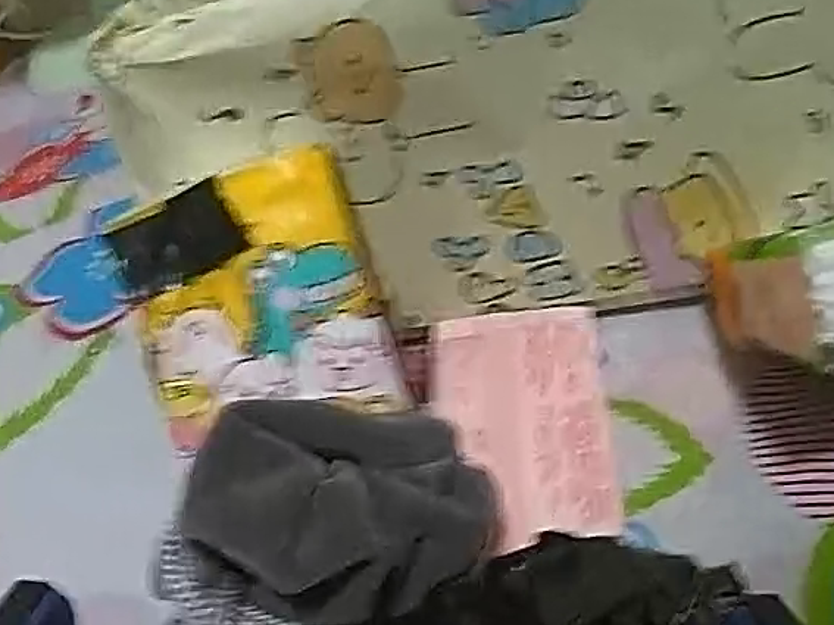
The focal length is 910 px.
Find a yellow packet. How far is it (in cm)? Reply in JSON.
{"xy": [256, 284], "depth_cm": 17.9}
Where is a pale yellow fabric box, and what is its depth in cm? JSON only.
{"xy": [568, 72], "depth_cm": 18.5}
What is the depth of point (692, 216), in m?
0.204
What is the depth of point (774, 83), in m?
0.181
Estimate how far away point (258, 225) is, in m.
0.179
